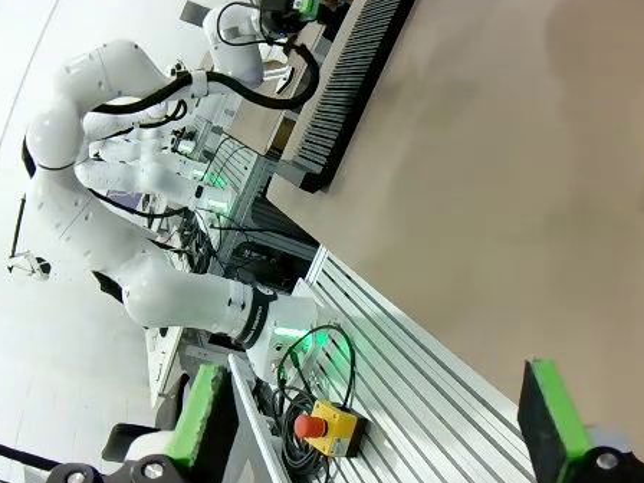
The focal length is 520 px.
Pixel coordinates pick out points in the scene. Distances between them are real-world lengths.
- distance from the spot at (214, 414) to the spot at (181, 190): 2.100 m
- distance from the spot at (43, 309) to the spot at (499, 186): 5.144 m
- distance from the spot at (43, 413) to the spot at (585, 236): 3.932 m
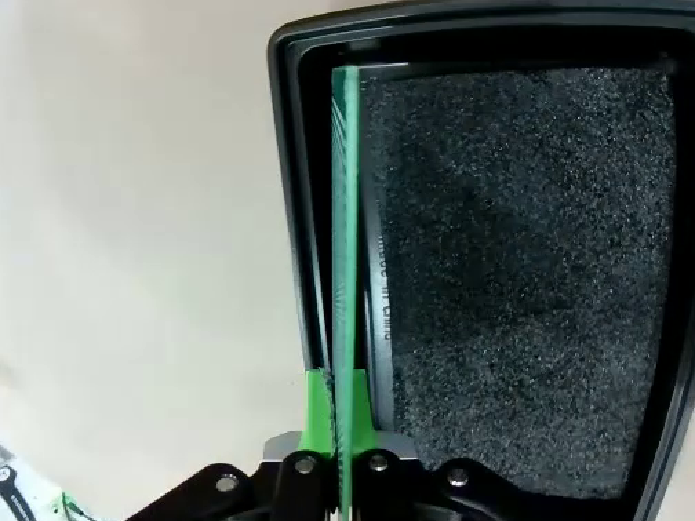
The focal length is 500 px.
- distance from the spot at (250, 44) to the spot at (59, 276): 0.222 m
- distance from the spot at (144, 341) to the spot at (15, 201): 0.155 m
- distance from the spot at (26, 284) to the spot at (203, 126): 0.239 m
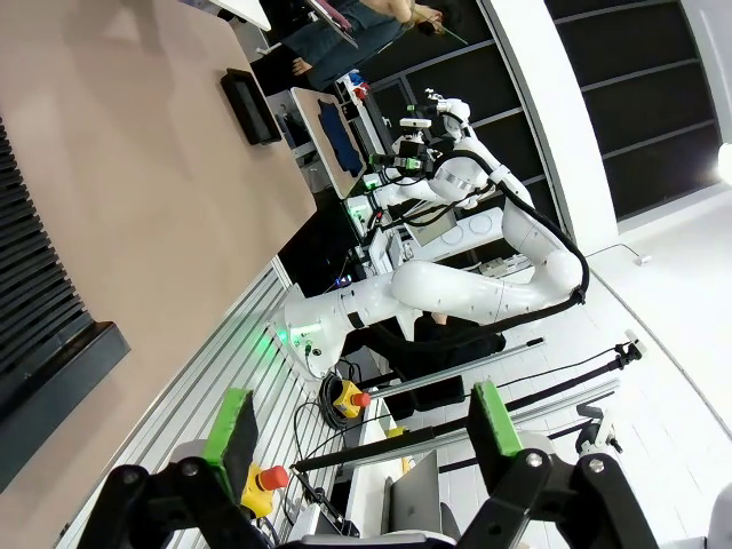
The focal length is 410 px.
- distance from the spot at (335, 477) to the spot at (677, 44): 5.922 m
- distance from the spot at (668, 256) to the spot at (574, 15): 2.920 m
- distance from the spot at (496, 52) to the spot at (30, 110): 4.876 m
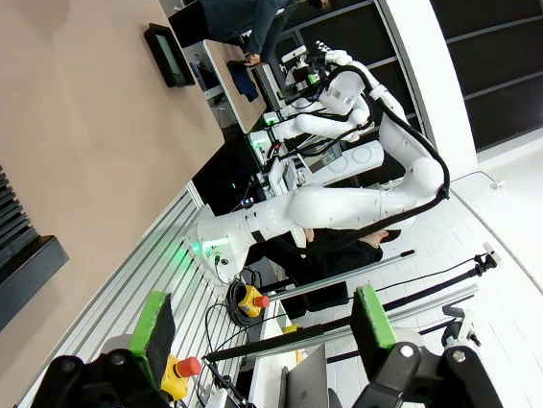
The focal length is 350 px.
- distance from the spot at (144, 33) to the spot at (31, 269): 0.711 m
- distance from the spot at (238, 299) to the spot at (16, 96): 0.888 m
- distance from the spot at (199, 323) to the spot at (131, 192): 0.453 m
